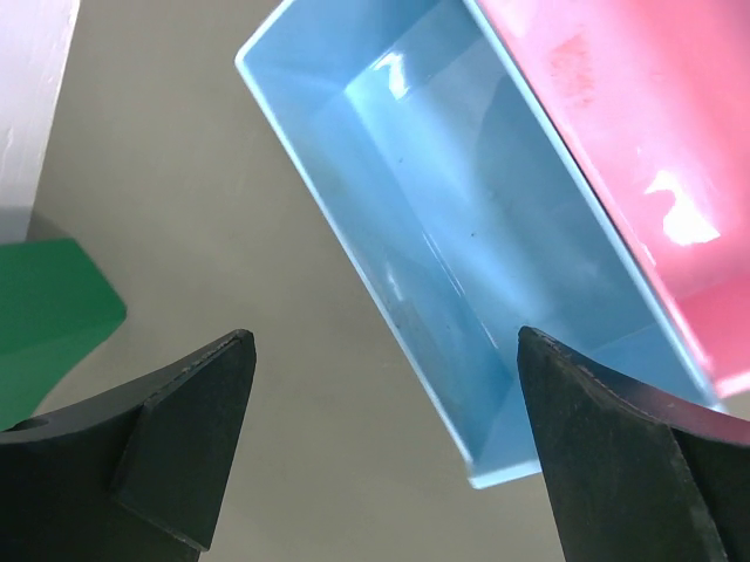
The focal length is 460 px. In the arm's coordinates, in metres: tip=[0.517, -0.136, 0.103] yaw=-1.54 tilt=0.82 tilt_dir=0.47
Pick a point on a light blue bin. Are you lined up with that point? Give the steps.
Light blue bin: at (475, 233)
Spot straight below the gripper: (406, 327)
Error right in the picture: about 0.012 m
Error up in the picture: about 0.032 m
Picture right, in the arm's axes = (cos(yaw), sin(yaw)) = (cos(-1.54), sin(-1.54)) = (0.031, -1.000)
Picture up, in the arm's axes = (-sin(yaw), cos(yaw)) = (1.000, 0.031)
Move = error right * picture right + error up * picture up = 0.012 * (0.031, -1.000) + 0.032 * (1.000, 0.031) = (0.032, -0.011) m
Goal = tip + move = (0.517, -0.136) + (0.032, -0.011) = (0.549, -0.147) m
Distance to move = sqrt(0.032^2 + (-0.011)^2) = 0.034 m
Lined up (within 0.02 m)? 0.034 >= 0.02, so no
